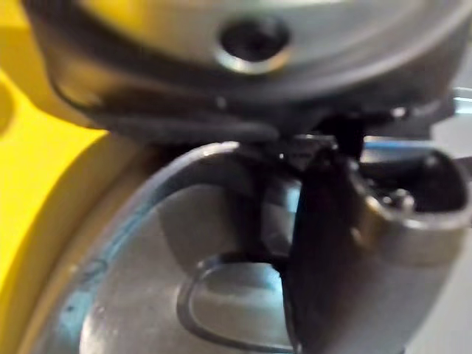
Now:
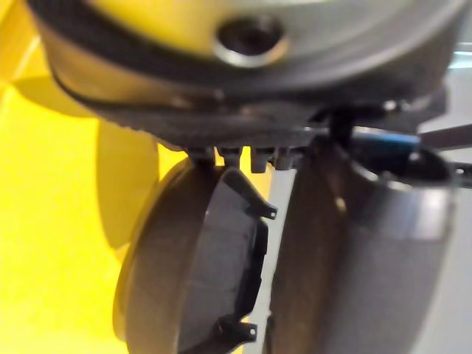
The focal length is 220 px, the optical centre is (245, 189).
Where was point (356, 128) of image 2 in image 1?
moved
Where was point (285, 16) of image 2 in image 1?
moved
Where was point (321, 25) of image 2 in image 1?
moved
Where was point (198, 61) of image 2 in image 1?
moved
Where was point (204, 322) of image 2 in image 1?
out of view
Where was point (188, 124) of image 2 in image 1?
on the gripper
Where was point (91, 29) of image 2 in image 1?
on the gripper
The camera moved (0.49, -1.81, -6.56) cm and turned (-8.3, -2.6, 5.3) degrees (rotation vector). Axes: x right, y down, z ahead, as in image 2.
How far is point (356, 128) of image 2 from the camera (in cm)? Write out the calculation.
In image 1: it moved, so can't triangulate
Depth ≈ 5.3 cm
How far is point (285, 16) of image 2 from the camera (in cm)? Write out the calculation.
In image 1: it moved, so can't triangulate
Depth ≈ 4.0 cm
